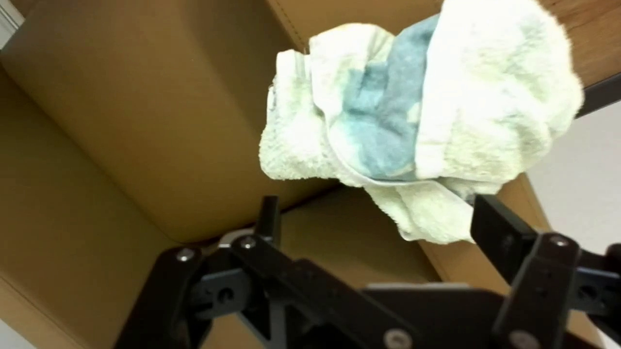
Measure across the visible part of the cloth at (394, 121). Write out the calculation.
True size ≈ 19.9 cm
Endpoints: (267, 121), (570, 121)
Size in pixels = 570 - 267 = 303 px
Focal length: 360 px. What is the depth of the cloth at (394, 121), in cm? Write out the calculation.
Distance from the camera = focal length × true size / size in pixels = 360 × 19.9 / 303 = 23.6 cm
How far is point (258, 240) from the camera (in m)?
0.12
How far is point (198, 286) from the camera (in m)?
0.10
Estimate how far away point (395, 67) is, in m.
0.23
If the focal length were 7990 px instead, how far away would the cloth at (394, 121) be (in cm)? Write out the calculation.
Distance from the camera = focal length × true size / size in pixels = 7990 × 19.9 / 303 = 524.8 cm
